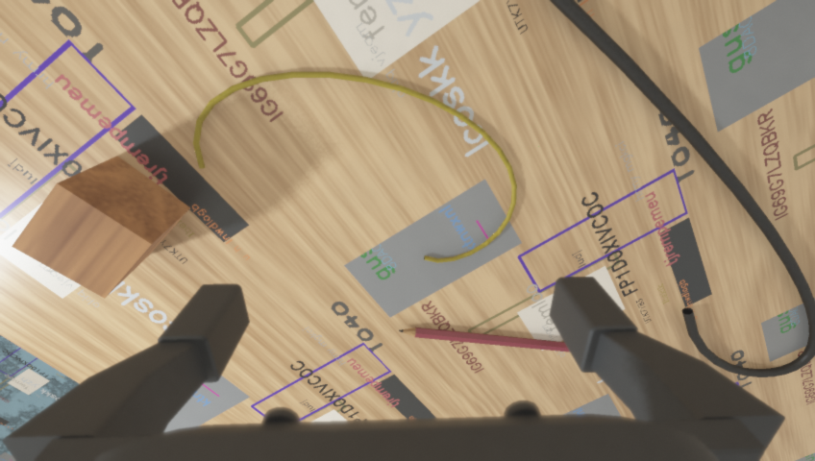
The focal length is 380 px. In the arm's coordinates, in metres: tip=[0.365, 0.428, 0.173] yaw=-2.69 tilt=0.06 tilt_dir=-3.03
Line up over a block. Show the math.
Block: at (100, 225)
Going straight down, the gripper lands at: (386, 167)
Offset right in the picture ≈ -0.134 m
Offset up in the picture ≈ -0.010 m
Picture right, in the arm's axes = (cos(yaw), sin(yaw)) = (cos(-2.69), sin(-2.69)) = (-0.900, -0.436)
Picture up, in the arm's axes = (-sin(yaw), cos(yaw)) = (0.436, -0.900)
Move = offset right × picture right + offset up × picture up = -0.134 × (-0.900, -0.436) + (-0.010) × (0.436, -0.900) = (0.116, 0.067) m
Target = tip + move = (0.365, 0.428) + (0.116, 0.067) = (0.481, 0.495) m
Length of the move = √(0.116² + 0.067²) = 0.134 m
Lined up already (within 0.02 m)? 0.134 ≥ 0.02, so no
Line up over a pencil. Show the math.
Pencil: at (485, 339)
Going straight down, the gripper lands at: (386, 167)
Offset right in the picture ≈ 0.068 m
Offset up in the picture ≈ -0.131 m
Picture right, in the arm's axes = (cos(yaw), sin(yaw)) = (cos(-2.69), sin(-2.69)) = (-0.900, -0.436)
Picture up, in the arm's axes = (-sin(yaw), cos(yaw)) = (0.436, -0.900)
Move = offset right × picture right + offset up × picture up = 0.068 × (-0.900, -0.436) + (-0.131) × (0.436, -0.900) = (-0.118, 0.088) m
Target = tip + move = (0.365, 0.428) + (-0.118, 0.088) = (0.247, 0.516) m
Length of the move = √((-0.118)² + 0.088²) = 0.147 m
Lined up already (within 0.02 m)? 0.147 ≥ 0.02, so no
